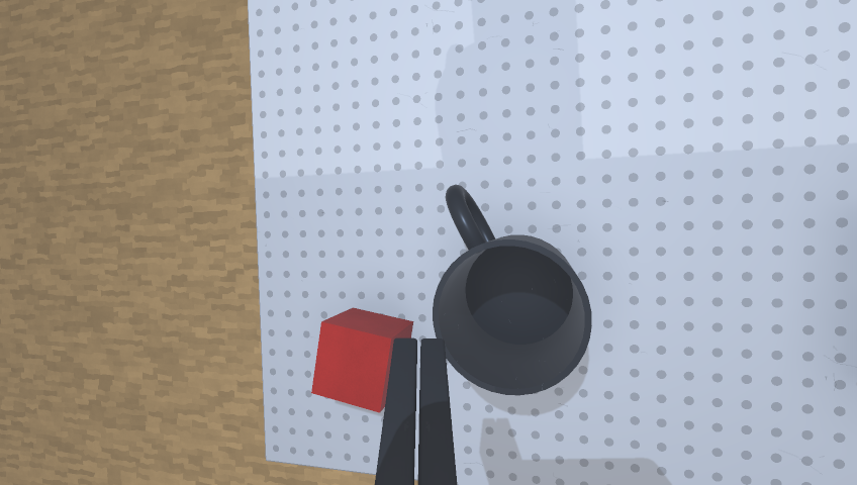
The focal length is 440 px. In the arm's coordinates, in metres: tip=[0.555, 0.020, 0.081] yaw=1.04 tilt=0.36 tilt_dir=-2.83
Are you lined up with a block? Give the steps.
Block: pixel (357, 357)
Spot straight below the gripper: (491, 283)
Offset right in the image ≈ -0.075 m
Offset up in the image ≈ -0.044 m
Image right, in the arm's axes = (cos(yaw), sin(yaw)) = (cos(1.04), sin(1.04)) = (0.506, 0.862)
Image up, in the arm's axes = (-sin(yaw), cos(yaw)) = (-0.862, 0.506)
Move = offset right · image right + offset up · image up = -0.075 · (0.506, 0.862) + (-0.044) · (-0.862, 0.506) = (0.000, -0.087) m
Target = tip + move = (0.555, 0.020) + (0.000, -0.087) = (0.555, -0.067) m
Distance to move = √(0.000² + (-0.087)²) = 0.087 m
Lined up (within 0.02 m)? 0.087 ≥ 0.02, so no
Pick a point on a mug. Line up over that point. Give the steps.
Mug: pixel (508, 307)
Spot straight below the gripper: (491, 283)
Offset right in the image ≈ 0.011 m
Offset up in the image ≈ -0.015 m
Image right, in the arm's axes = (cos(yaw), sin(yaw)) = (cos(1.04), sin(1.04)) = (0.506, 0.862)
Image up, in the arm's axes = (-sin(yaw), cos(yaw)) = (-0.862, 0.506)
Move = offset right · image right + offset up · image up = 0.011 · (0.506, 0.862) + (-0.015) · (-0.862, 0.506) = (0.018, 0.002) m
Target = tip + move = (0.555, 0.020) + (0.018, 0.002) = (0.573, 0.022) m
Distance to move = √(0.018² + 0.002²) = 0.018 m
Lined up already (within 0.02 m)? 0.018 < 0.02, so yes
